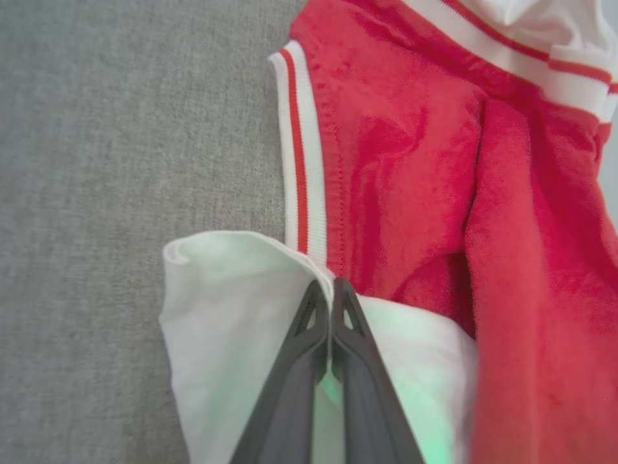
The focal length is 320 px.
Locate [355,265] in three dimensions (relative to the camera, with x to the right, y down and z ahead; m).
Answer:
(0.016, 0.012, 0.111)

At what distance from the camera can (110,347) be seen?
90mm

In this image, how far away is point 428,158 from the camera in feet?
0.403

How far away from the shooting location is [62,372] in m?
0.086

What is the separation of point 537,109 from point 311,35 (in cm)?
9.6

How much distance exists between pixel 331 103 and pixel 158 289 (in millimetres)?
85

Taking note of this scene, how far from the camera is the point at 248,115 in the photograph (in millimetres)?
116

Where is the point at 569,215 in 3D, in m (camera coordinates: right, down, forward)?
(0.094, -0.006, 0.110)

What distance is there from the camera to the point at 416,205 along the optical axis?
0.378 ft

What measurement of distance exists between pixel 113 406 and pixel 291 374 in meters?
0.059

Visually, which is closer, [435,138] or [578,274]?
[578,274]

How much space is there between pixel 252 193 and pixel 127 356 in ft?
0.199

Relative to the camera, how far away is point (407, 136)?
12.2cm

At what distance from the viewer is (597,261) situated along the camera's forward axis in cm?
10.4

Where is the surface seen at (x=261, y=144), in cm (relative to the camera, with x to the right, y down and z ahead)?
(-1.7, -3.1, 11.5)

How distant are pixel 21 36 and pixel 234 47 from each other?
6.5cm

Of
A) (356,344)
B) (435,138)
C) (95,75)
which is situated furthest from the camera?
(435,138)

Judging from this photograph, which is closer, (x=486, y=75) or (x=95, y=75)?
(x=95, y=75)

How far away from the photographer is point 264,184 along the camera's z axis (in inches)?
4.47

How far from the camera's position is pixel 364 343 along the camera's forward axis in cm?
7.1

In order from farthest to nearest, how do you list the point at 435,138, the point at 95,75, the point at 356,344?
the point at 435,138, the point at 95,75, the point at 356,344

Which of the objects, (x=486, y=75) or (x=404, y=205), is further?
(x=486, y=75)
